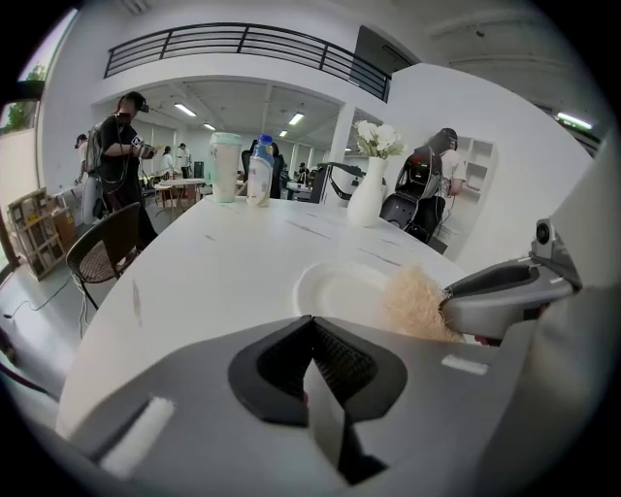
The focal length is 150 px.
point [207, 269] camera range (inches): 6
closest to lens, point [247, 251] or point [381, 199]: point [247, 251]
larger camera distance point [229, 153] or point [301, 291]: point [229, 153]
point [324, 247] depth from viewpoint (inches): 10
